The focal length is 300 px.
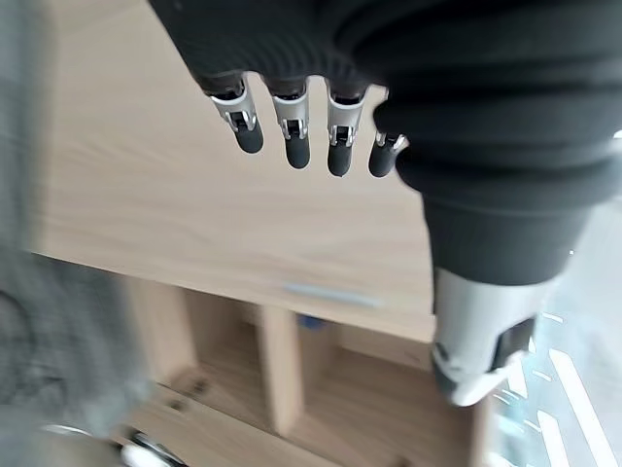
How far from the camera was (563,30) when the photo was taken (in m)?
0.041

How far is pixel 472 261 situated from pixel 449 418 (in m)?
0.759

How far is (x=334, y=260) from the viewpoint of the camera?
0.442 m

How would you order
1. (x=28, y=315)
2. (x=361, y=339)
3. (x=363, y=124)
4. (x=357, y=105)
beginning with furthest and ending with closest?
(x=361, y=339), (x=28, y=315), (x=363, y=124), (x=357, y=105)

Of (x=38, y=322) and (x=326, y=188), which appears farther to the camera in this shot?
(x=38, y=322)

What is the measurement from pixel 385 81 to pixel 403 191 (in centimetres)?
32.4

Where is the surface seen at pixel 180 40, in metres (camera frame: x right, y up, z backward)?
(-0.037, 0.056, -0.082)

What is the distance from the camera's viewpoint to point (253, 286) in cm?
50.9

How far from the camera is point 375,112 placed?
0.070 metres

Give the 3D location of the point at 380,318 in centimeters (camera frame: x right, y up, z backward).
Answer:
(8.8, -9.8, -43.3)

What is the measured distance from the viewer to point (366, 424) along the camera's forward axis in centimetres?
67.8

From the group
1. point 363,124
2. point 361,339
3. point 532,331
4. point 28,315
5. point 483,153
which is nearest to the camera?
point 483,153

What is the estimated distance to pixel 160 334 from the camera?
2.743 feet

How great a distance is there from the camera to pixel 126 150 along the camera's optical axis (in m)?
0.552

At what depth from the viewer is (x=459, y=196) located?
0.062m

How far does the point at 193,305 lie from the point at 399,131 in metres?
0.972

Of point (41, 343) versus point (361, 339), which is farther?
point (361, 339)

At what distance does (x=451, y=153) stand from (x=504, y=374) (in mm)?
61

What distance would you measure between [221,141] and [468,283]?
466 millimetres

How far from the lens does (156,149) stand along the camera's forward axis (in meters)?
0.521

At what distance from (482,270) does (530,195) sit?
2.0 centimetres

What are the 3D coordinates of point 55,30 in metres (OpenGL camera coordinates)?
(-0.457, 0.380, -0.526)
